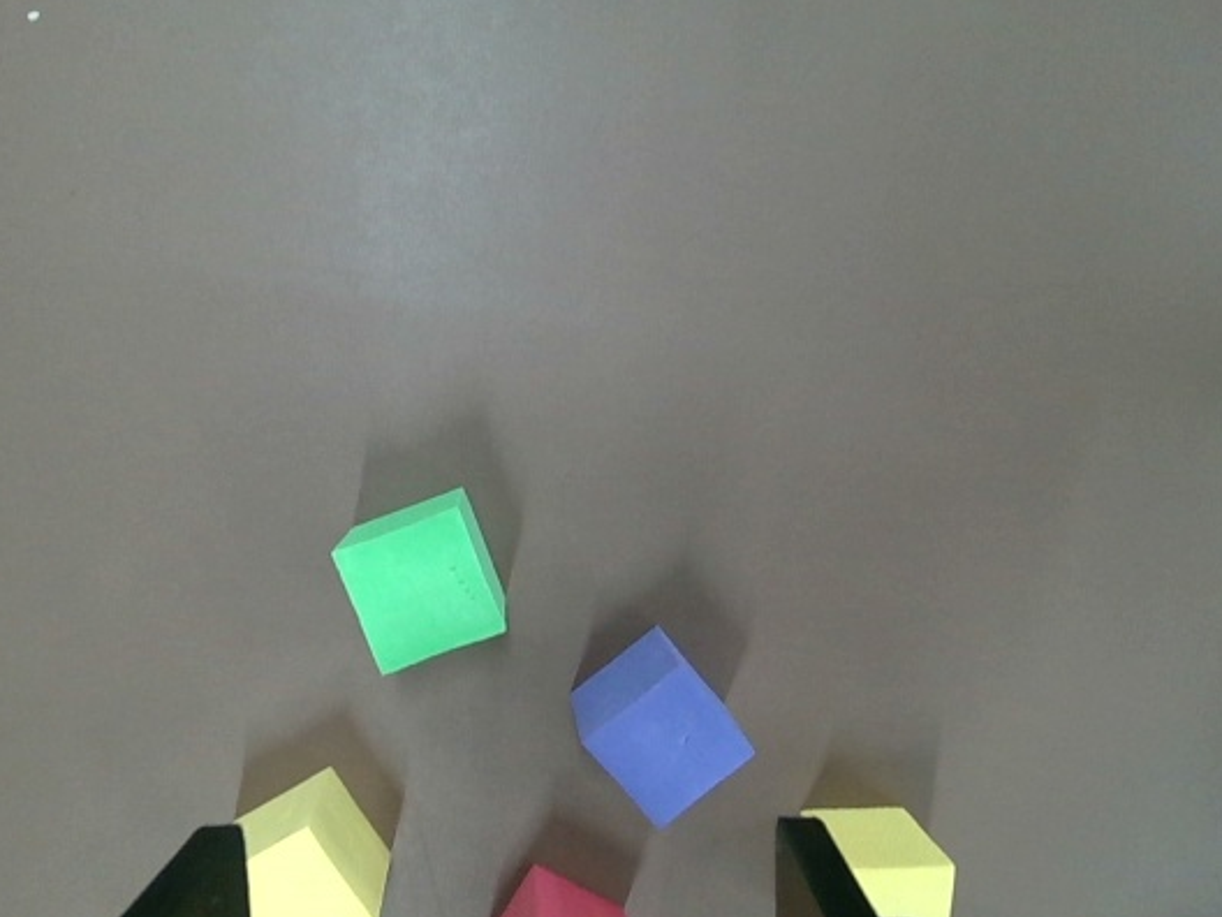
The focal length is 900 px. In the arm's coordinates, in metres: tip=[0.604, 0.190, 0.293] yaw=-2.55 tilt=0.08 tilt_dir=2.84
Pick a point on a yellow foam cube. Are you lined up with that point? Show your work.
Yellow foam cube: at (318, 860)
Spot straight below the gripper: (514, 523)
Offset right in the picture: about -0.093 m
Offset up in the picture: about -0.144 m
Picture right, in the arm's axes = (cos(yaw), sin(yaw)) = (cos(-2.55), sin(-2.55)) = (-0.830, -0.558)
Picture up, in the arm's axes = (-sin(yaw), cos(yaw)) = (0.558, -0.830)
Move = offset right * picture right + offset up * picture up = -0.093 * (-0.830, -0.558) + (-0.144) * (0.558, -0.830) = (-0.003, 0.171) m
New position = tip + move = (0.604, 0.190) + (-0.003, 0.171) = (0.601, 0.361) m
Length of the move = sqrt((-0.003)^2 + 0.171^2) = 0.171 m
Lined up (within 0.02 m)? 0.171 >= 0.02, so no
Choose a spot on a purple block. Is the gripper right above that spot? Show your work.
Purple block: at (656, 728)
Spot straight below the gripper: (514, 523)
Offset right in the picture: about 0.065 m
Offset up in the picture: about -0.087 m
Picture right, in the arm's axes = (cos(yaw), sin(yaw)) = (cos(-2.55), sin(-2.55)) = (-0.830, -0.558)
Picture up, in the arm's axes = (-sin(yaw), cos(yaw)) = (0.558, -0.830)
Move = offset right * picture right + offset up * picture up = 0.065 * (-0.830, -0.558) + (-0.087) * (0.558, -0.830) = (-0.102, 0.036) m
New position = tip + move = (0.604, 0.190) + (-0.102, 0.036) = (0.502, 0.226) m
Length of the move = sqrt((-0.102)^2 + 0.036^2) = 0.108 m
Lined up (within 0.02 m)? 0.108 >= 0.02, so no
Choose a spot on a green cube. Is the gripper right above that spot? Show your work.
Green cube: at (420, 577)
Spot straight below the gripper: (514, 523)
Offset right in the picture: about -0.042 m
Offset up in the picture: about -0.012 m
Picture right, in the arm's axes = (cos(yaw), sin(yaw)) = (cos(-2.55), sin(-2.55)) = (-0.830, -0.558)
Picture up, in the arm's axes = (-sin(yaw), cos(yaw)) = (0.558, -0.830)
Move = offset right * picture right + offset up * picture up = -0.042 * (-0.830, -0.558) + (-0.012) * (0.558, -0.830) = (0.028, 0.033) m
New position = tip + move = (0.604, 0.190) + (0.028, 0.033) = (0.632, 0.223) m
Length of the move = sqrt(0.028^2 + 0.033^2) = 0.043 m
Lined up (within 0.02 m)? 0.043 >= 0.02, so no
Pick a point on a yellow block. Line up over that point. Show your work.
Yellow block: at (903, 871)
Spot straight below the gripper: (514, 523)
Offset right in the picture: about 0.189 m
Offset up in the picture: about -0.168 m
Picture right, in the arm's axes = (cos(yaw), sin(yaw)) = (cos(-2.55), sin(-2.55)) = (-0.830, -0.558)
Picture up, in the arm's axes = (-sin(yaw), cos(yaw)) = (0.558, -0.830)
Move = offset right * picture right + offset up * picture up = 0.189 * (-0.830, -0.558) + (-0.168) * (0.558, -0.830) = (-0.251, 0.034) m
New position = tip + move = (0.604, 0.190) + (-0.251, 0.034) = (0.353, 0.224) m
Length of the move = sqrt((-0.251)^2 + 0.034^2) = 0.253 m
Lined up to begin with (within 0.02 m)? 0.253 >= 0.02, so no
